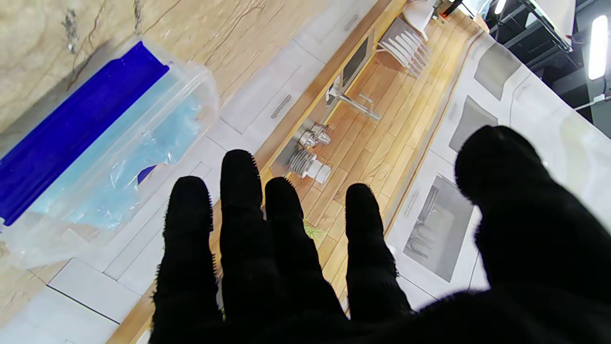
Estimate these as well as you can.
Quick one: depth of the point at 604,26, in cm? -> 247.8
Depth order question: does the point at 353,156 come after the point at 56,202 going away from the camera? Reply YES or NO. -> YES
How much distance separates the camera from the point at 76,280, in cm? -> 41.9
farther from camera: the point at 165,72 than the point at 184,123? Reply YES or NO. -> NO
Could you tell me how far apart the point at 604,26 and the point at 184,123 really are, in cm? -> 403.0
